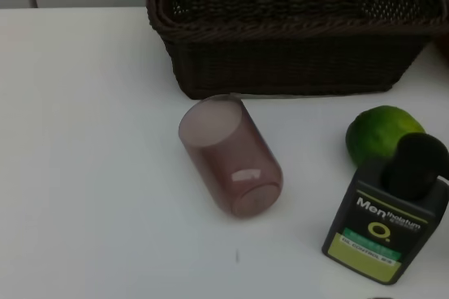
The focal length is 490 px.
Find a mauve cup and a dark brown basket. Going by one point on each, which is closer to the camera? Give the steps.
Mauve cup: pixel (230, 153), depth ≈ 41.0 cm
Dark brown basket: pixel (311, 48), depth ≈ 47.1 cm
Compare the depths: 41.0 < 47.1
Closer: mauve cup
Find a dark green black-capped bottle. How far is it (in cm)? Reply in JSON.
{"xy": [394, 206], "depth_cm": 33.0}
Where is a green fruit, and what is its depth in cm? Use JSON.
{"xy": [373, 135], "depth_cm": 44.3}
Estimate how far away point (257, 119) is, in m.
0.52
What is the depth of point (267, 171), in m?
0.40
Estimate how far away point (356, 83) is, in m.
0.52
